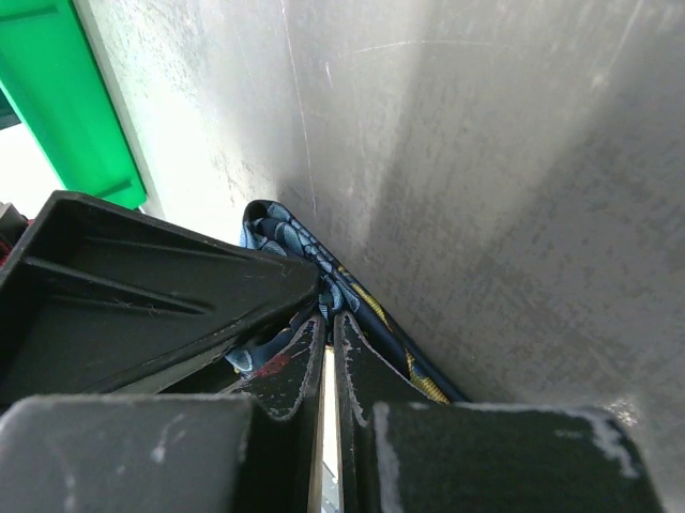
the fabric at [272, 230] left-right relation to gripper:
left
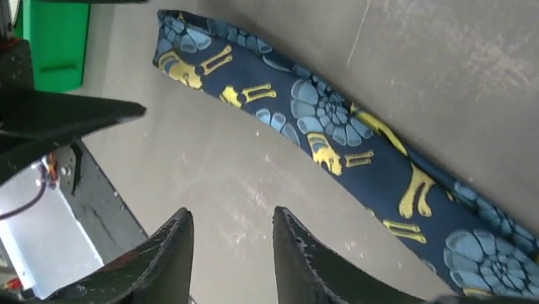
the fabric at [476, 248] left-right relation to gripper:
right
